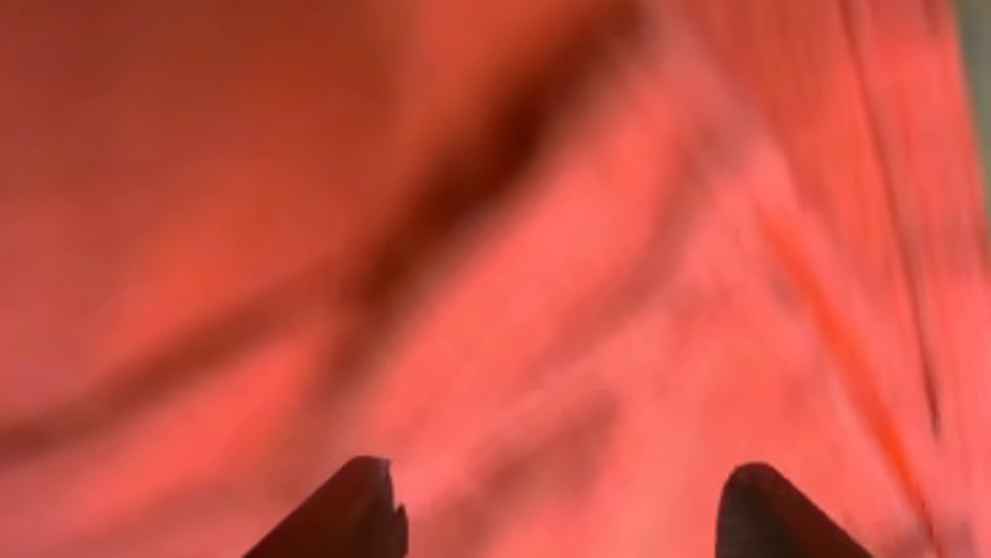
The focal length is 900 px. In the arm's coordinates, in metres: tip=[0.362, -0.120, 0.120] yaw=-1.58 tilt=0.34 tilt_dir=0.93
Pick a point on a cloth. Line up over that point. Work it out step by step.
Cloth: pixel (321, 59)
Where the gripper would land: (704, 211)
Gap right in the image ~ -0.098 m
Gap up in the image ~ 0.033 m
Image right, in the arm's axes = (cos(yaw), sin(yaw)) = (cos(-1.58), sin(-1.58)) = (-0.009, -1.000)
Image up, in the arm's axes = (-sin(yaw), cos(yaw)) = (1.000, -0.009)
Move = gap right * image right + gap up * image up = -0.098 * (-0.009, -1.000) + 0.033 * (1.000, -0.009) = (0.034, 0.098) m
Goal = tip + move = (0.362, -0.120) + (0.034, 0.098) = (0.396, -0.022) m
Distance to move = sqrt(0.034**2 + 0.098**2) = 0.104 m
Lined up before moving (within 0.02 m)? 0.104 >= 0.02, so no
